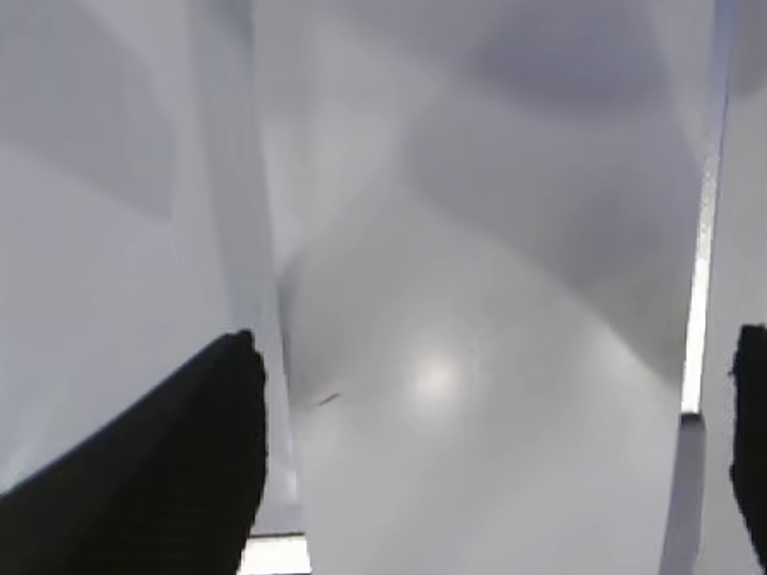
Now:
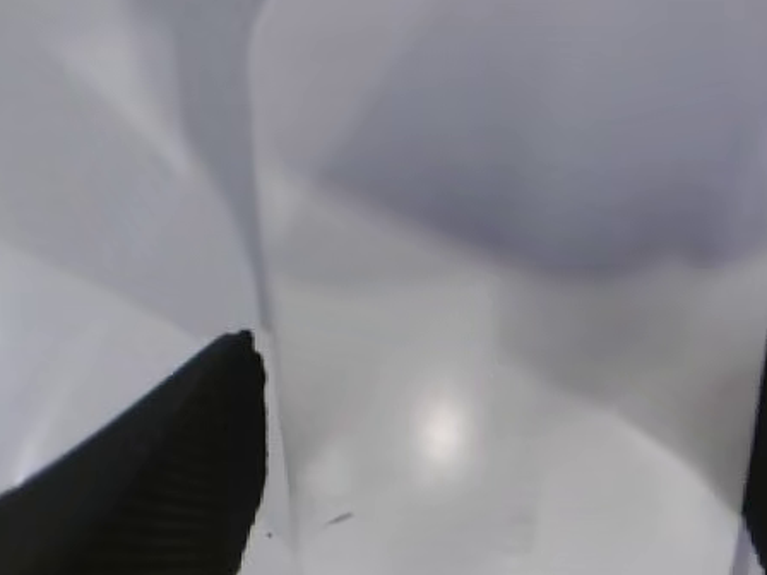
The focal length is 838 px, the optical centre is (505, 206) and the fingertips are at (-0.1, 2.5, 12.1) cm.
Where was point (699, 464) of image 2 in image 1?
[644, 347]
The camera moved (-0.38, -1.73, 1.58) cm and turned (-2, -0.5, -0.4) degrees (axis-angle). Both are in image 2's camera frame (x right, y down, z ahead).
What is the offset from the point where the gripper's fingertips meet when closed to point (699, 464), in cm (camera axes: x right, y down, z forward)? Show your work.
In image 1: (644, 347)
Lens distortion: small
Corrected for the turn = (644, 347) rotated by (2, 0.5, 0.4) degrees = (650, 318)
Parallax in y = 318 - 464 = -146 px
Pixels from centre = 318 - 206 = 112 px
Depth = (focal length * move down - pixels from centre * move ahead) / parallax = (838 * (-1.73) - 112 * 1.58) / (-146) = (-1449.74 - 176.96) / (-146) = -1626.7 / (-146) = 11.1 cm
Right of the camera = (x - centre x) * depth / focal length = (699 - 505) * 11.1 / 838 = 2.6 cm
Down from the camera = (y - centre y) * depth / focal length = (464 - 206) * 11.1 / 838 = 3.4 cm
Offset = (right, down, depth) - fingertips = (2.6, 3.4, 11.1) - (-0.1, 2.5, 12.1) = (2.7, 0.9, -1.0) cm
Between the fingers? maybe
